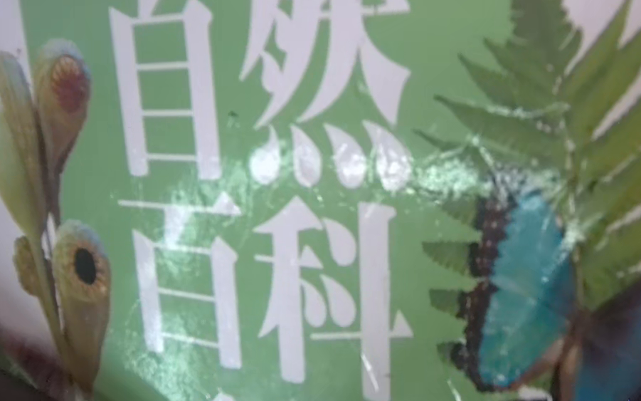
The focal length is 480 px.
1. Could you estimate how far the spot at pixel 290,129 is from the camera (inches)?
3.3
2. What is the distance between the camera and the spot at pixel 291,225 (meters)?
0.084
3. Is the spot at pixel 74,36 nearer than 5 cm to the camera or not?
No.
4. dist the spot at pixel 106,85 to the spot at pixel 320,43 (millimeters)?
49
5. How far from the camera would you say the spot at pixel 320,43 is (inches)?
3.1
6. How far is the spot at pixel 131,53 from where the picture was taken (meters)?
0.103
